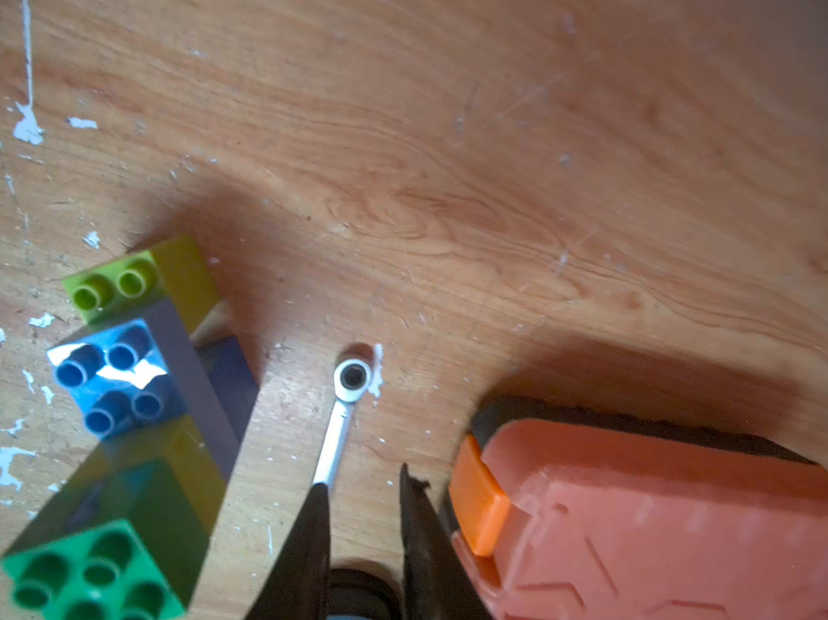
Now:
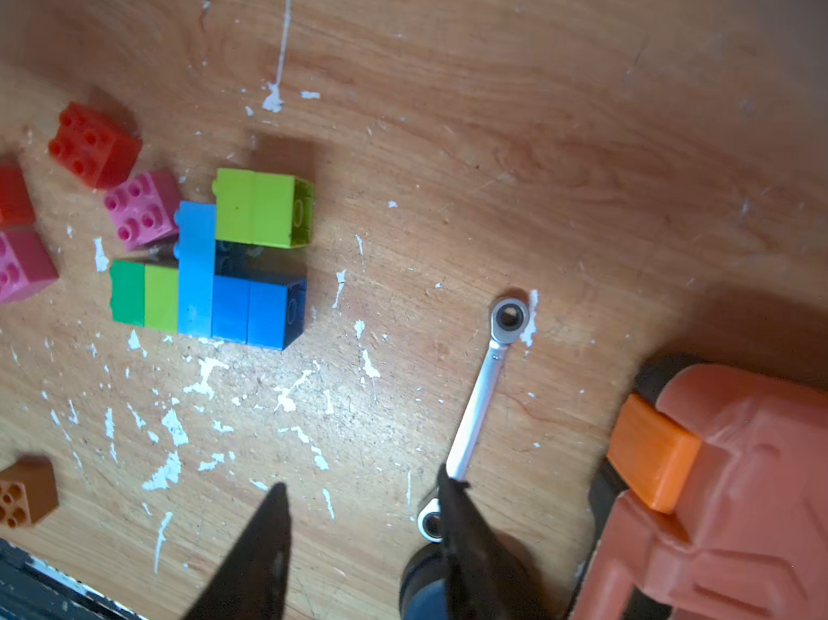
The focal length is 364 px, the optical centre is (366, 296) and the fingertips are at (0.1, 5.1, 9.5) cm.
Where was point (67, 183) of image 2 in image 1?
out of view
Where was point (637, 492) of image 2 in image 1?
[465, 535]
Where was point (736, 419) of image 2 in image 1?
[535, 489]
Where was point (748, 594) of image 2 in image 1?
[544, 613]
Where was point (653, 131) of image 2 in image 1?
[484, 183]
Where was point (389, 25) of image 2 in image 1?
[179, 37]
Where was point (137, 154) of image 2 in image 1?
out of view
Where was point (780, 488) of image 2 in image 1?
[568, 534]
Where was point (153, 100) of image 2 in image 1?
out of view
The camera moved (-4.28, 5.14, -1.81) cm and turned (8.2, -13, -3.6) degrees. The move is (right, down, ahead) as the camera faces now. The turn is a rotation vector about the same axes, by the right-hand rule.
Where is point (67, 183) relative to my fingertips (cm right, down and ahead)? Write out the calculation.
Match in image 1: out of view, so can't triangulate
Depth ~ 22.0 cm
Right of the camera ~ -18.2 cm
Down from the camera ~ -6.4 cm
Offset = (right, down, depth) - fingertips = (-18.2, -6.4, 22.0) - (0.1, 5.1, 9.5) = (-18.3, -11.5, 12.5) cm
Between the fingers? no
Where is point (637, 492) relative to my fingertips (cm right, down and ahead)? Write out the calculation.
Match in image 1: (465, 535)
Lens distortion: small
Corrected for the turn = (465, 535) rotated by (-8.2, 13, 3.6) degrees = (560, 658)
Parallax in y = 658 - 492 = 166 px
Pixels from centre = 658 - 296 = 362 px
Depth = (focal length * move down - pixels from centre * move ahead) / parallax = (364 * 5.14 - 362 * (-1.81)) / 166 = (1870.96 - (-655.22)) / 166 = 2526.18 / 166 = 15.2 cm
Right of the camera ~ 11.3 cm
Down from the camera ~ 7.7 cm
Offset = (right, down, depth) - fingertips = (11.3, 7.7, 15.2) - (0.1, 5.1, 9.5) = (11.2, 2.6, 5.7) cm
Between the fingers? no
